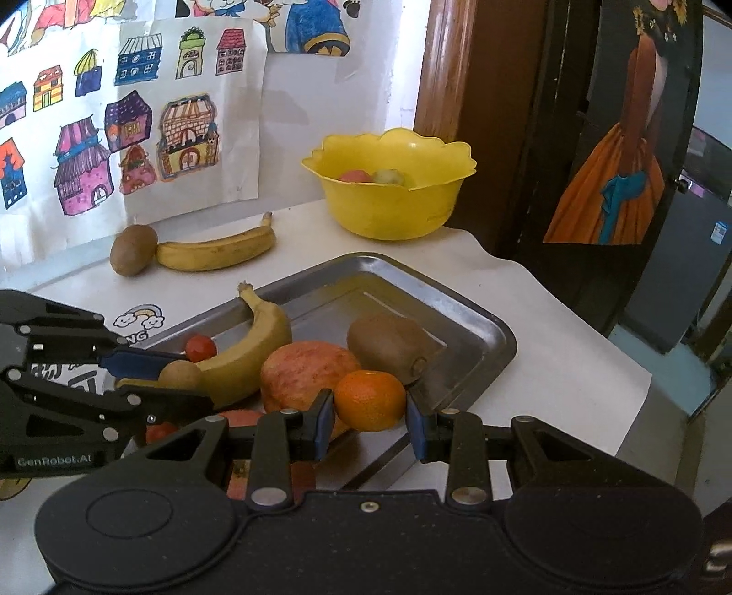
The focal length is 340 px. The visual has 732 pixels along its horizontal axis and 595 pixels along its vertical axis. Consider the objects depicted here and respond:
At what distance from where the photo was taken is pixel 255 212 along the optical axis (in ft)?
1.49

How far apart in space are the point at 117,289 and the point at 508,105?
2.030 feet

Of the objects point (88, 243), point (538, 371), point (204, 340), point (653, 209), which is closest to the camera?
point (204, 340)

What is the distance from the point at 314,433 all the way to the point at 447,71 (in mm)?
481

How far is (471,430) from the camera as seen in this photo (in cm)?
8.6

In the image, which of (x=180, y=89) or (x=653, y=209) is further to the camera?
(x=653, y=209)

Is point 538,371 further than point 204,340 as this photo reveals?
Yes

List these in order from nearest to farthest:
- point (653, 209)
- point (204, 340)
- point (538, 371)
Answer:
point (204, 340), point (538, 371), point (653, 209)

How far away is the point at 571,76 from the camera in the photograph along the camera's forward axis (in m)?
0.45

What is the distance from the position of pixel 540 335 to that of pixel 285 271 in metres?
0.27

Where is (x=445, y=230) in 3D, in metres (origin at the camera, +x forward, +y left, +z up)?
(0.456, -0.103, 0.119)

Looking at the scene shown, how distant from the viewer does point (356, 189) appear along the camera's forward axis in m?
0.34

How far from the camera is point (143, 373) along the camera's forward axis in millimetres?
164

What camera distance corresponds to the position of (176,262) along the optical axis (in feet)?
1.06

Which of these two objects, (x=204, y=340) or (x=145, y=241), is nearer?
(x=204, y=340)

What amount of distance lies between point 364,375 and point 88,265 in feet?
1.35

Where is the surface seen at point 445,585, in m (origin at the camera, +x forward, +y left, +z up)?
(0.037, -0.011, -0.038)

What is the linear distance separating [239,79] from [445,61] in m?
0.28

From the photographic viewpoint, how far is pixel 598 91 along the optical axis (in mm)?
478

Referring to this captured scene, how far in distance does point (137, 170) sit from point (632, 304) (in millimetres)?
1830

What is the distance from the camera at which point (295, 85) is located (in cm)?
37.9

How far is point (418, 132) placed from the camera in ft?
1.52

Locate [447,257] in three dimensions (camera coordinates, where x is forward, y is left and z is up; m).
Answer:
(0.403, -0.093, 0.071)
